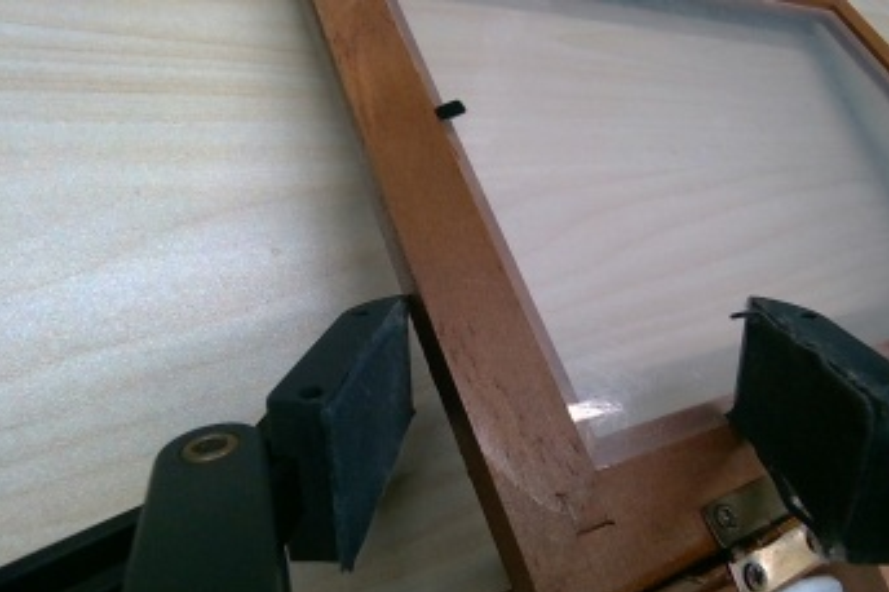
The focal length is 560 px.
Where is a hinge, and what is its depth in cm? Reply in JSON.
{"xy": [768, 541], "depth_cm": 8.9}
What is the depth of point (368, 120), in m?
0.108
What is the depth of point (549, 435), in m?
0.086
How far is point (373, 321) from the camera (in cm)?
8.6
